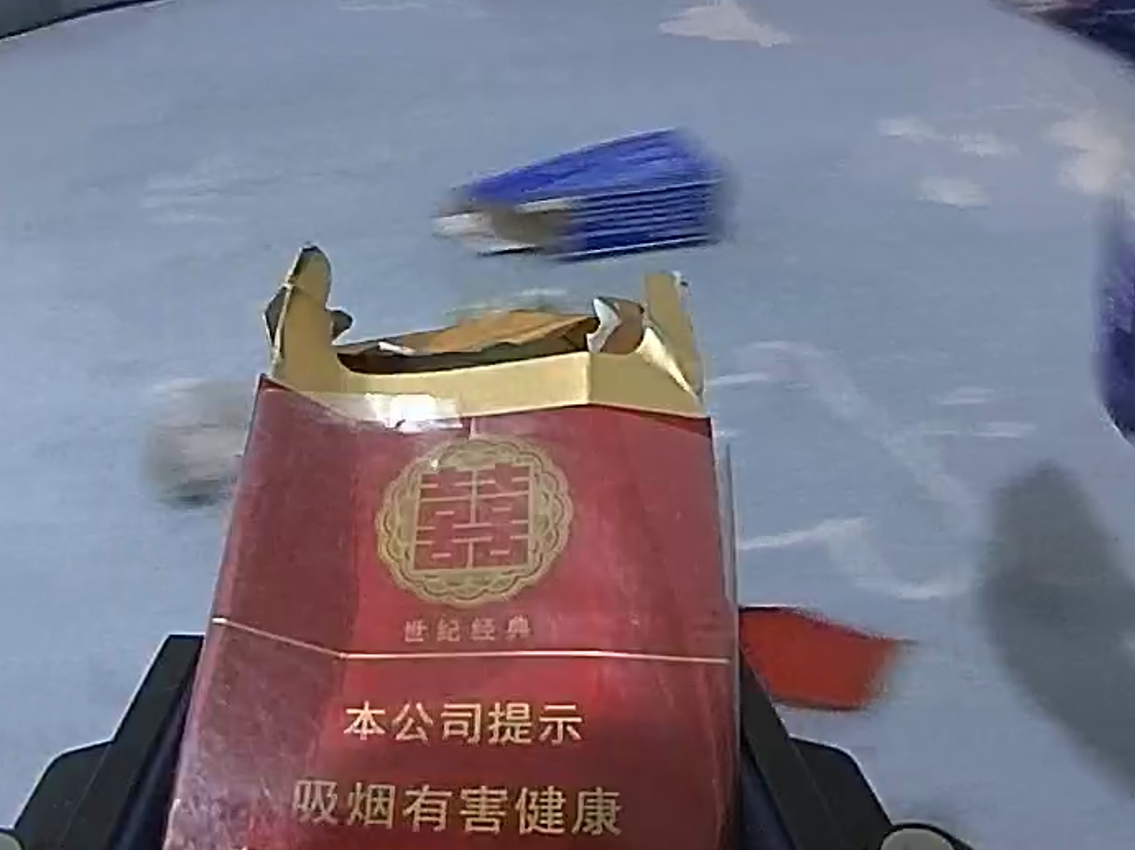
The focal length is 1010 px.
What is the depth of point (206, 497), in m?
0.317
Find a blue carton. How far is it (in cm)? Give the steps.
Location: (624, 193)
Edge pixels: (442, 227), (724, 179)
Span in the image = √((724 − 442)² + (227 − 179)²) = 286 px
Actual span ≈ 12.2 cm
Depth = focal length × actual span / span in the image = 1010 × 12.2 / 286 = 43.1 cm
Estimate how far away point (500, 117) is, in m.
0.541
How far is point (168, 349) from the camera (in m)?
0.382
